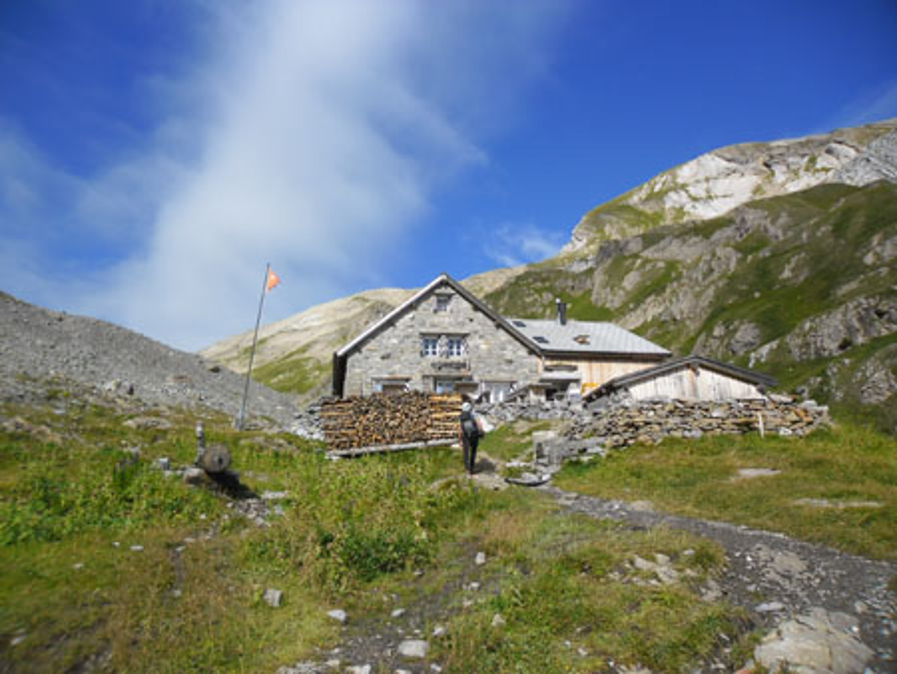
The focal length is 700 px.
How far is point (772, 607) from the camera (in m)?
5.413
